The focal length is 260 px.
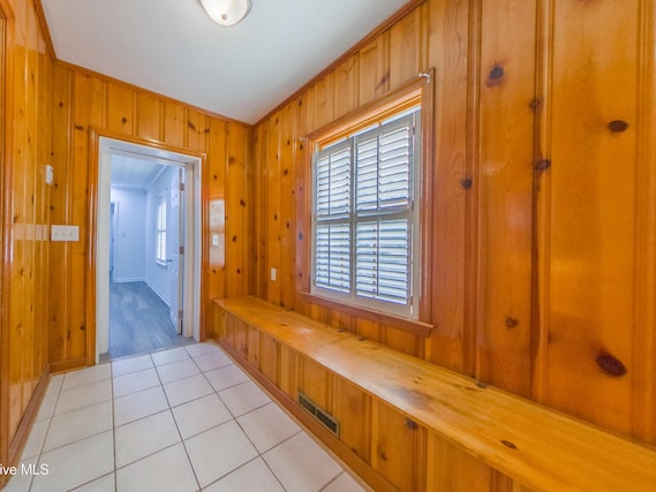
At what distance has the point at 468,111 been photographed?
50.1 inches

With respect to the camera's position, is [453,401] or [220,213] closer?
[453,401]

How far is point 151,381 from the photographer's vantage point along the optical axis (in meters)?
1.95

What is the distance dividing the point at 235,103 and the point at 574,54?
2.48 meters

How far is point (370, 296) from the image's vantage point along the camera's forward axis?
5.51ft

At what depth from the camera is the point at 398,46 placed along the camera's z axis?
5.15ft

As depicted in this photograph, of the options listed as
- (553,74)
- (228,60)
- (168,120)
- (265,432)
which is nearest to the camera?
(553,74)

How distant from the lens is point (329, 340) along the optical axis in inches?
65.6

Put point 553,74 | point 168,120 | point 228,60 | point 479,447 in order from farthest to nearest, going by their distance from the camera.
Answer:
point 168,120 > point 228,60 > point 553,74 > point 479,447

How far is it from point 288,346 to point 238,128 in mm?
2533

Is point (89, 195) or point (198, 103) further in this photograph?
point (198, 103)

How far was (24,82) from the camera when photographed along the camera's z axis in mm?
1257

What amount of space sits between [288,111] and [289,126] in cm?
16

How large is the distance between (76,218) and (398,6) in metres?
2.82

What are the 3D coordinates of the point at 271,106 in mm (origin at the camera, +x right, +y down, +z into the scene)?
(-589, -1422, 2588)

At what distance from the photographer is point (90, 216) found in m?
2.07

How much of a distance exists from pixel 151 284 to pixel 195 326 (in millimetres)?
4063

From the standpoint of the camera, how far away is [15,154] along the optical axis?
3.70 feet

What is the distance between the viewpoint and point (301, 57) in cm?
192

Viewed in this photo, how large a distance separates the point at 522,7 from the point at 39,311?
3218mm

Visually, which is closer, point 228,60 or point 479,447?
point 479,447

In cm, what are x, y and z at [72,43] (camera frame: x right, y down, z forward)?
(-185, -146, 174)

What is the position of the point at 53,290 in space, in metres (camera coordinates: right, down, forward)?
(-2.22, 0.36, 1.93)
